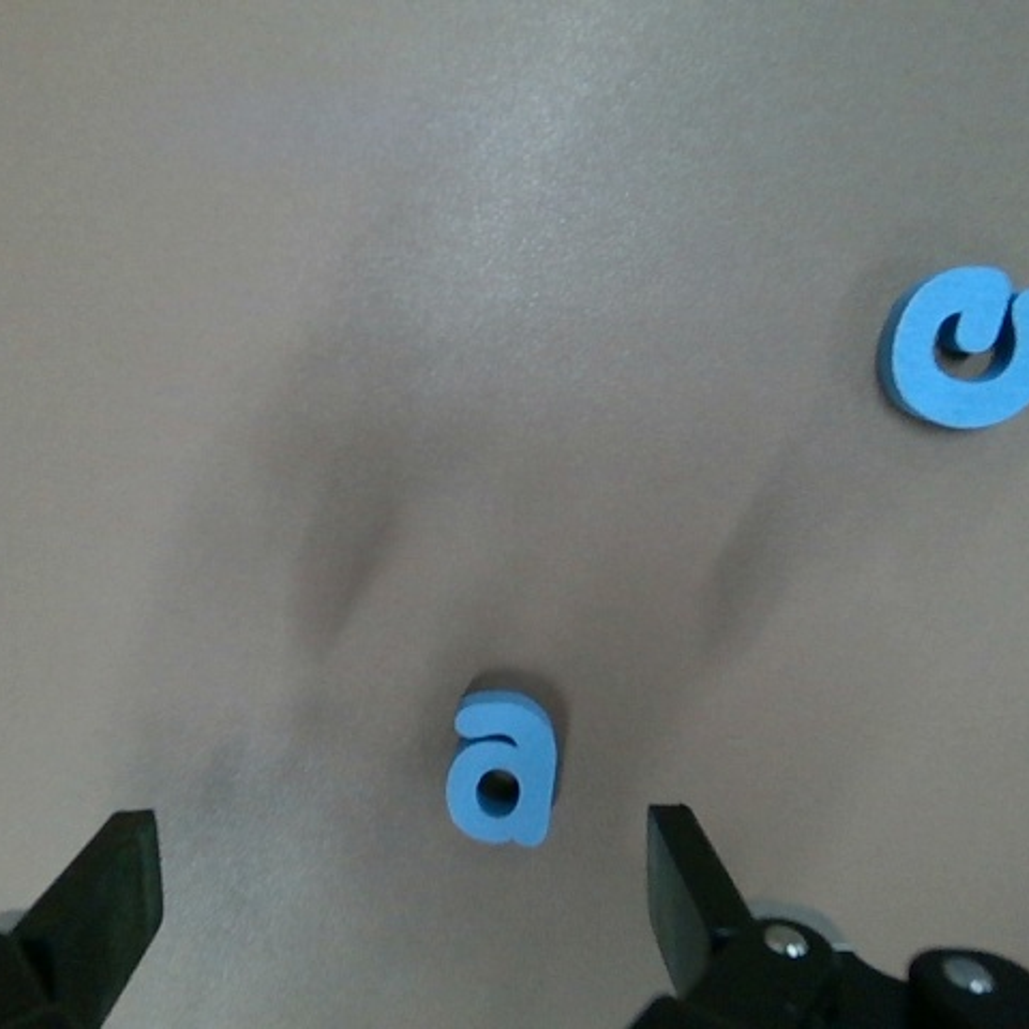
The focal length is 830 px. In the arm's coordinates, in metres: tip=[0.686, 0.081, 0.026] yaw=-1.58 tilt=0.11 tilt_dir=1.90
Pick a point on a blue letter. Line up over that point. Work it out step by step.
Blue letter: pixel (500, 787)
Going straight down, the gripper lands at: (423, 755)
Gap right in the image ≈ 0.018 m
Gap up in the image ≈ -0.008 m
Image right, in the arm's axes = (cos(yaw), sin(yaw)) = (cos(-1.58), sin(-1.58)) = (-0.009, -1.000)
Image up, in the arm's axes = (-sin(yaw), cos(yaw)) = (1.000, -0.009)
Move = gap right × image right + gap up × image up = 0.018 × (-0.009, -1.000) + (-0.008) × (1.000, -0.009) = (-0.008, -0.018) m
New position = tip + move = (0.686, 0.081) + (-0.008, -0.018) = (0.678, 0.063) m
Distance to move = √((-0.008)² + (-0.018)²) = 0.01970 m
Lined up before the move (within 0.02 m)? 0.01970 < 0.02, so yes
